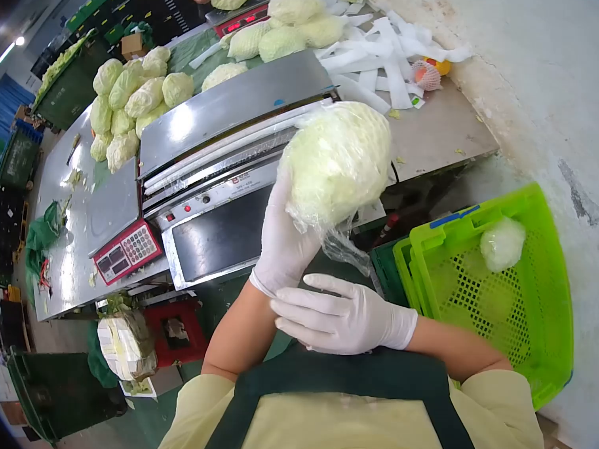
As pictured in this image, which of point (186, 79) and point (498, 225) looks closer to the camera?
point (498, 225)

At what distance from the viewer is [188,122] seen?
49.9cm

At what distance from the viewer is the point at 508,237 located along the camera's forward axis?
44.9cm

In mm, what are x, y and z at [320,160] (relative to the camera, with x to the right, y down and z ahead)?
(22, -68, 252)

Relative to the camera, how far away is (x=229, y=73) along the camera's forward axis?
2.162 ft

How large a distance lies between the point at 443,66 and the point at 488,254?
1.857 ft

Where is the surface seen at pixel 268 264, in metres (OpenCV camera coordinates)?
(-0.037, 0.048, 0.290)

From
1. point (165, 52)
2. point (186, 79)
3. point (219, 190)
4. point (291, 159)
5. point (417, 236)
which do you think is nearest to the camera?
point (291, 159)

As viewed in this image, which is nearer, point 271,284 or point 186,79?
point 271,284

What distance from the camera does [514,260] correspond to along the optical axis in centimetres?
45.2

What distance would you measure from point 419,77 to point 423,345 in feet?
2.261

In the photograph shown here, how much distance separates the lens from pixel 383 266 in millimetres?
740

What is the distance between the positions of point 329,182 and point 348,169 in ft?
0.083

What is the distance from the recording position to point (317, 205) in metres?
0.268

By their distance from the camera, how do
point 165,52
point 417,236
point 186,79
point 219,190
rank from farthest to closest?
1. point 165,52
2. point 186,79
3. point 219,190
4. point 417,236

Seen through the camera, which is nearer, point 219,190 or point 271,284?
point 271,284

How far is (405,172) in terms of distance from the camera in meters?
0.550

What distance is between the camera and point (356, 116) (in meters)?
0.247

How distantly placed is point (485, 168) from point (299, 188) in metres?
0.737

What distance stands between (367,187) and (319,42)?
0.689m

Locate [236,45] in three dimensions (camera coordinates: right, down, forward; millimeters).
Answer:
(-255, -679, 720)

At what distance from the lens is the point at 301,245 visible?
0.295 m

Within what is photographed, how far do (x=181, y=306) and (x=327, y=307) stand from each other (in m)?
1.512
